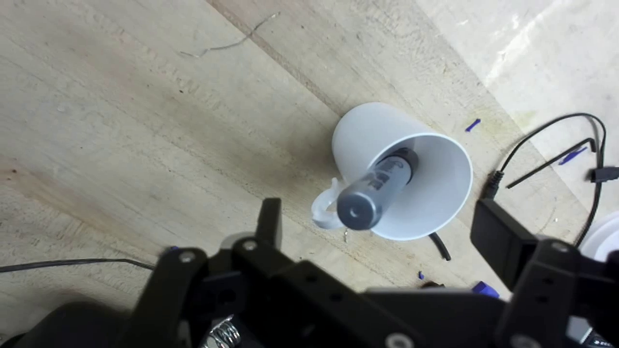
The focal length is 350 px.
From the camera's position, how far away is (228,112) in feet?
0.823

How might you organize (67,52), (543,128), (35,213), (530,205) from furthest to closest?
(530,205), (543,128), (35,213), (67,52)

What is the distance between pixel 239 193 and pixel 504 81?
22.8cm

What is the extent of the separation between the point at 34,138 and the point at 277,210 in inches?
7.74

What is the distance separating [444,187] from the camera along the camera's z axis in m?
0.232

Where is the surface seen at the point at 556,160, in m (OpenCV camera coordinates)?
(0.226, -0.013, 0.328)

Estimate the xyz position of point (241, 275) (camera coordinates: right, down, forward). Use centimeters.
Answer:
(-2.2, 3.1, 11.1)

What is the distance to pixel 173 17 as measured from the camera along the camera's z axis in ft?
0.720

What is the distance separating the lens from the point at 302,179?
28.6cm

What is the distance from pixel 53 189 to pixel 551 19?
0.384 m

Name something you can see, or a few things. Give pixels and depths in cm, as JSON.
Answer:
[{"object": "marker", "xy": [379, 188], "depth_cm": 16.1}]

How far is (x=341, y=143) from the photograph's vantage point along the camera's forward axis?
0.249 metres

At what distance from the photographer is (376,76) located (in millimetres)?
260

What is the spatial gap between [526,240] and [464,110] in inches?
7.25

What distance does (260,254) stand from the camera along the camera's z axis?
0.110 meters

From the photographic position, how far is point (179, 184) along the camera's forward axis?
0.267 metres

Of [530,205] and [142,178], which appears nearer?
[142,178]
